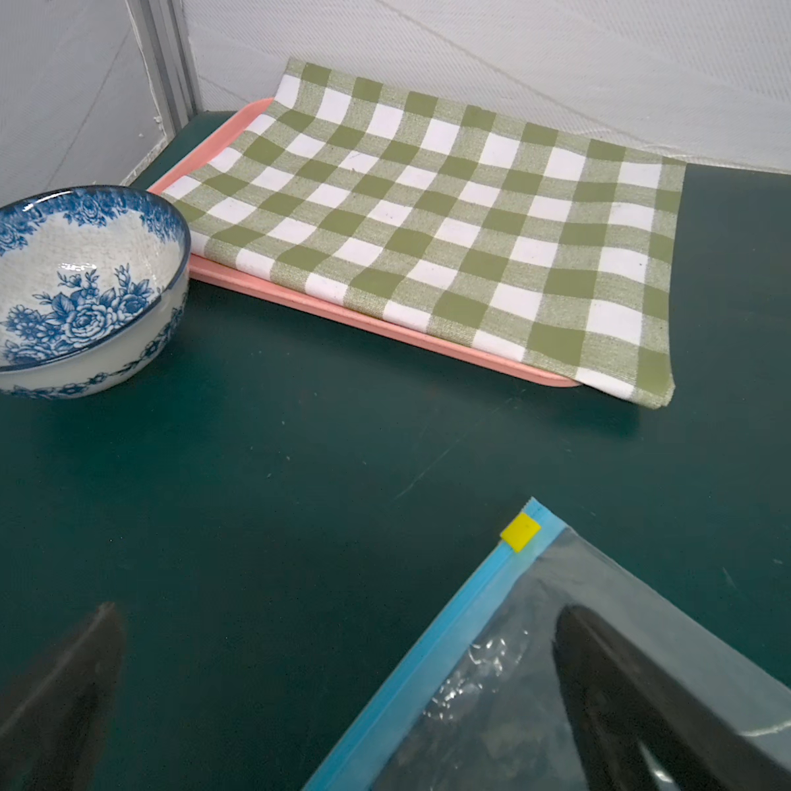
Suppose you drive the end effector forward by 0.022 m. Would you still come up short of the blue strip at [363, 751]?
no
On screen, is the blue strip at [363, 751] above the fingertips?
No.
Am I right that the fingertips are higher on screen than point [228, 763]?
Yes.
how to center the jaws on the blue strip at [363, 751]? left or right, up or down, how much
Translate 0.007 m right and 0.065 m down.
